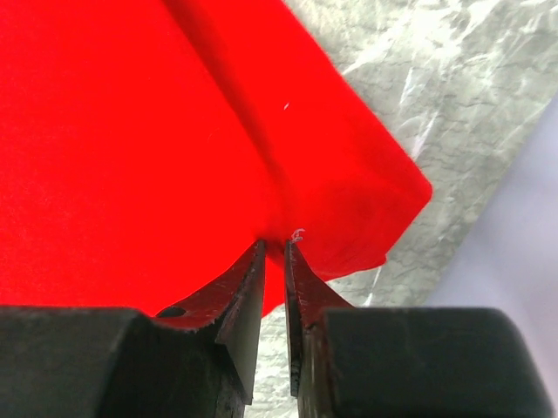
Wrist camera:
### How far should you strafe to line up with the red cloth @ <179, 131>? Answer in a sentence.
The lateral move that lines the hand up with the red cloth @ <179, 131> is 4.0cm left.

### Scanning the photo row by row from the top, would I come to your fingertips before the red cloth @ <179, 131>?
No.

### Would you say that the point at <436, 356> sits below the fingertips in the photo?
Yes.

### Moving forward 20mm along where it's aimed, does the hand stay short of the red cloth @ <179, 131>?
Yes.

